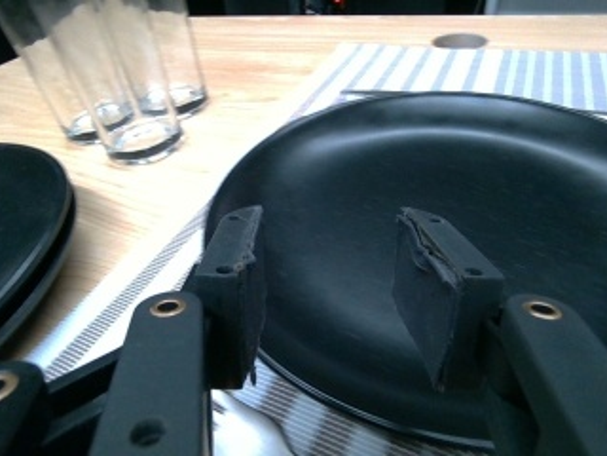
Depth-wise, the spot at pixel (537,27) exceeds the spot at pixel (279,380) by 25 centimetres.
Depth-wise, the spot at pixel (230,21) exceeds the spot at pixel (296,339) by 41 centimetres.
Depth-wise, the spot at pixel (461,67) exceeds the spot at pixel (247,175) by 13 centimetres.
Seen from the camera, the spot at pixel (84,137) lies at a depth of 32 centimetres.
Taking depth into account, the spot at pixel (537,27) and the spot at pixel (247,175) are 36 centimetres apart.
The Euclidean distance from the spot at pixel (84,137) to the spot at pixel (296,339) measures 26 centimetres.
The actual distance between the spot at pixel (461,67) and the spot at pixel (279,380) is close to 31 centimetres.
